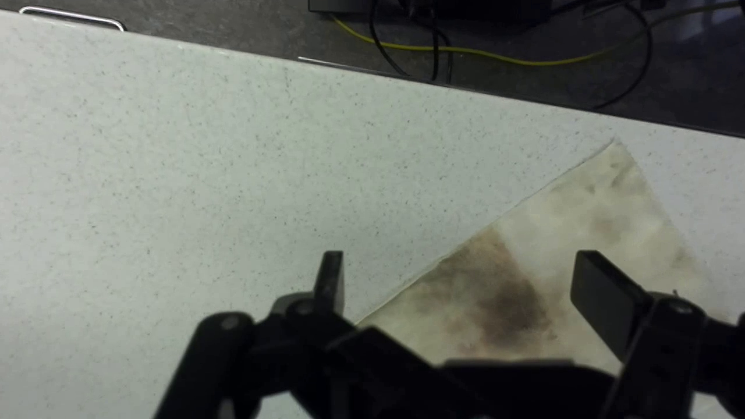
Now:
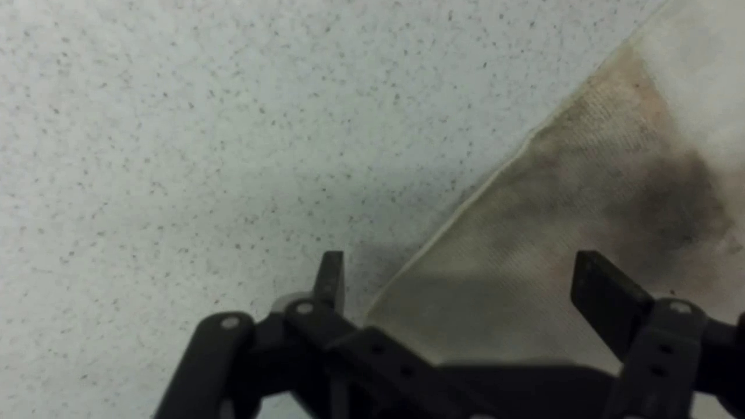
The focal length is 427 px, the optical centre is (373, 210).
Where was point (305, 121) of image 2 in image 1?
[330, 236]
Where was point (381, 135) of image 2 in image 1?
[365, 248]
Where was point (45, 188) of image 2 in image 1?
[211, 248]
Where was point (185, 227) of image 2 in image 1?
[266, 275]
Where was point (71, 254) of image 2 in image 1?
[213, 279]
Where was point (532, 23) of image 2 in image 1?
[444, 208]
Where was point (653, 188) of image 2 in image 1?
[504, 296]
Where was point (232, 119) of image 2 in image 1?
[298, 231]
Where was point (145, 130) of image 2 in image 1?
[259, 230]
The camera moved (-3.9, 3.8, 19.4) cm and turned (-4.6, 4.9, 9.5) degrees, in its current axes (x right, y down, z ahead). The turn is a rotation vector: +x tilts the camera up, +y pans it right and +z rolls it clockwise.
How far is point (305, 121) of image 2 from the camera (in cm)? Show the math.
Match in image 1: (330, 236)
Lens distortion: small
Corrected for the turn = (330, 236) rotated by (4.6, -4.9, -9.5) degrees = (295, 212)
Disparity in y = 212 − 121 = 91 px
Pixels from centre = 212 − 210 = 2 px
Depth = (focal length × move down − pixels from centre × move ahead) ÷ disparity = (427 × 3.8 − 2 × 19.4) ÷ 91 = (1622.6 − 38.8) ÷ 91 = 1583.8 ÷ 91 = 17.4 cm
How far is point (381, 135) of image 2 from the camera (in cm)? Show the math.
Match in image 1: (365, 248)
Lens distortion: small
Corrected for the turn = (365, 248) rotated by (4.6, -4.9, -9.5) degrees = (332, 218)
Disparity in y = 218 − 135 = 83 px
Pixels from centre = 218 − 210 = 8 px
Depth = (focal length × move down − pixels from centre × move ahead) ÷ disparity = (427 × 3.8 − 8 × 19.4) ÷ 83 = (1622.6 − 155.2) ÷ 83 = 1467.4 ÷ 83 = 17.7 cm
